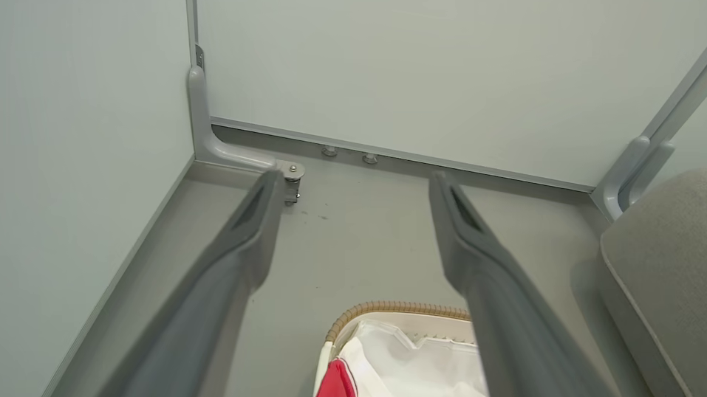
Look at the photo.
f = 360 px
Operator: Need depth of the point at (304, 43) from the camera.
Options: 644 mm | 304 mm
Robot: 644 mm
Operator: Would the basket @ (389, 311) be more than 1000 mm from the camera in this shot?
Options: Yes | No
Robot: No
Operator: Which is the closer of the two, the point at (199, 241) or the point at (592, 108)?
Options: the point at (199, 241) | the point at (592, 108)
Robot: the point at (199, 241)
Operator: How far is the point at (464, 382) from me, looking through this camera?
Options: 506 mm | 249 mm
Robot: 506 mm
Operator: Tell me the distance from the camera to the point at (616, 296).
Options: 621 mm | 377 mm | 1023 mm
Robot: 621 mm
